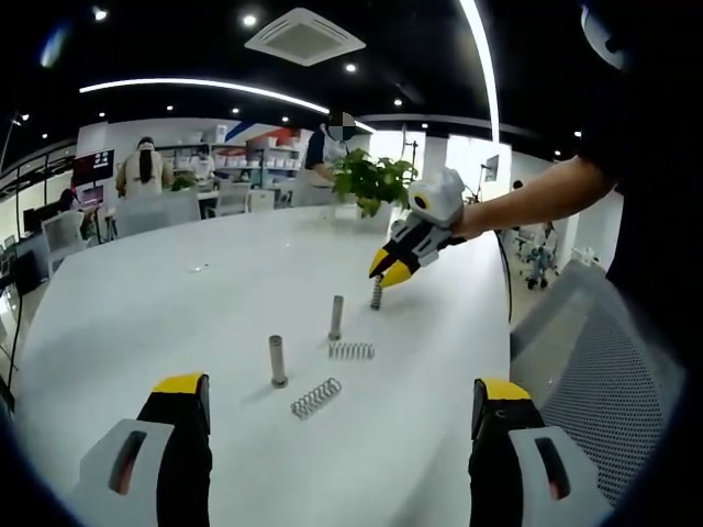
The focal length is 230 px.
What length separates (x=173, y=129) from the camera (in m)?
2.76

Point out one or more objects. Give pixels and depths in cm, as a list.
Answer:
- pins (277, 360): 19.1 cm
- springs (316, 396): 19.4 cm

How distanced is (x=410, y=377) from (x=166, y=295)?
405 mm

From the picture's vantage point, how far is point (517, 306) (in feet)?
6.78

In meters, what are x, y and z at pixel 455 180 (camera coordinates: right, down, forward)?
(0.148, -0.125, 0.279)

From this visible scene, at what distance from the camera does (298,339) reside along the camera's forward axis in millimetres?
275

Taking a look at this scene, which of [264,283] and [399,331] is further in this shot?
[264,283]

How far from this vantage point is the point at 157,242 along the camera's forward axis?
0.60 meters

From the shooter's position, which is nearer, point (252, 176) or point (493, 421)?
point (493, 421)

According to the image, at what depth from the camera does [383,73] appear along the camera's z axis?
9.048 feet

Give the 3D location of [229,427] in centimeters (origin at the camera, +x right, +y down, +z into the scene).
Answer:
(-10.2, 13.4, 14.6)

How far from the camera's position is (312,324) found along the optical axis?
1.009 ft

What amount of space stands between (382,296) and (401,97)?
474.1cm

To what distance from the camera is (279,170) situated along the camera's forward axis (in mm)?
4544

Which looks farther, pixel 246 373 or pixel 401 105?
pixel 401 105

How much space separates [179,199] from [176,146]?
360.5cm

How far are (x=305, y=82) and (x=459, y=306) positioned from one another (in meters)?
4.68

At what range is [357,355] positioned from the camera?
257 mm
